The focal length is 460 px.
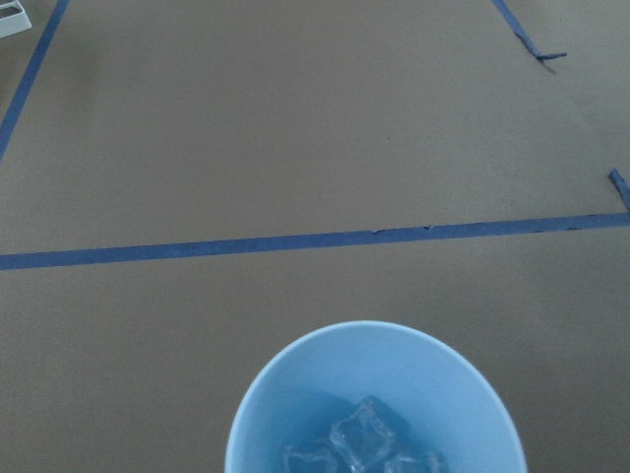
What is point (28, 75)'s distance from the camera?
13.54 inches

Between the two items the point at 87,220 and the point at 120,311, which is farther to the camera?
the point at 87,220

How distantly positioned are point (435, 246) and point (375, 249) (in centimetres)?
3.5

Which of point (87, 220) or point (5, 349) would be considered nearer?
point (5, 349)

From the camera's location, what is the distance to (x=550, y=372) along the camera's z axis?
220 mm

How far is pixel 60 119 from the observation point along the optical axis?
316 mm

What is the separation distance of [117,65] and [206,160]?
0.425 ft

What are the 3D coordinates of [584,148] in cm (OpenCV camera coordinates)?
(18.5, -6.3, 31.5)

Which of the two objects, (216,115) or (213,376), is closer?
(213,376)

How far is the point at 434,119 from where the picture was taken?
1.073ft

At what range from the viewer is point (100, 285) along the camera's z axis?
242mm

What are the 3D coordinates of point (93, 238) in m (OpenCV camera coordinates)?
(-0.126, 0.000, 0.259)

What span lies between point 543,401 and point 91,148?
0.986 feet

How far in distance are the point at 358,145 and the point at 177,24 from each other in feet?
0.675

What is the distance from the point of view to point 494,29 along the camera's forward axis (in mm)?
402

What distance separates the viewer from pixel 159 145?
0.304 metres

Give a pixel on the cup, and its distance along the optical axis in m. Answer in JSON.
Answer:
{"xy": [374, 394], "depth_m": 0.163}

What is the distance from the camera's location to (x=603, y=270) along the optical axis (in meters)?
0.256
